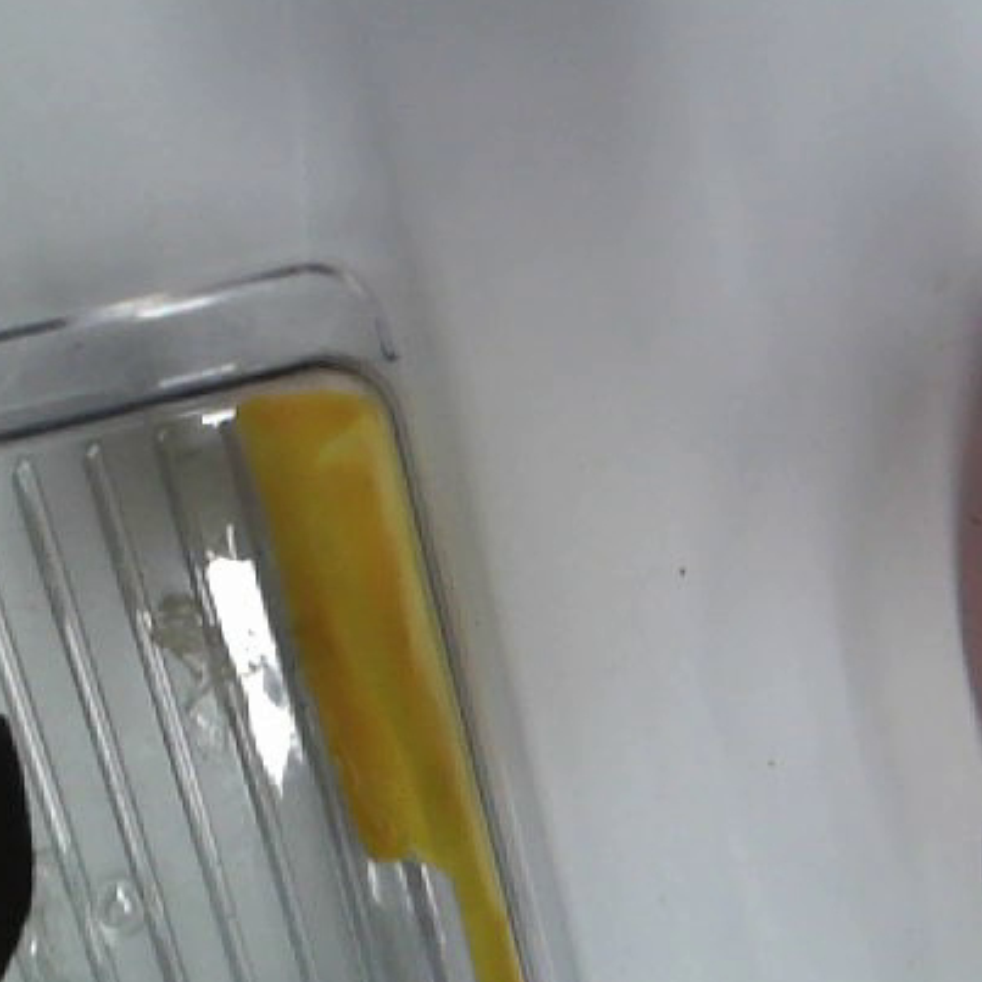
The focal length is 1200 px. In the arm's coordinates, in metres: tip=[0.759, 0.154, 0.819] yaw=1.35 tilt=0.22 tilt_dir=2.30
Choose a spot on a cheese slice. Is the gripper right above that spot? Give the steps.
Cheese slice: pixel (381, 681)
Where the gripper would land: (434, 567)
Error right in the image ≈ -0.009 m
Error up in the image ≈ -0.016 m
Image right, in the arm's axes = (cos(yaw), sin(yaw)) = (cos(1.35), sin(1.35)) = (0.219, 0.976)
Image up, in the arm's axes = (-sin(yaw), cos(yaw)) = (-0.976, 0.219)
Move = error right × image right + error up × image up = -0.009 × (0.219, 0.976) + (-0.016) × (-0.976, 0.219) = (0.014, -0.012) m
New position = tip + move = (0.759, 0.154) + (0.014, -0.012) = (0.773, 0.142) m
Distance to move = √(0.014² + (-0.012)²) = 0.018 m
Lined up (within 0.02 m)? 0.018 < 0.02, so yes
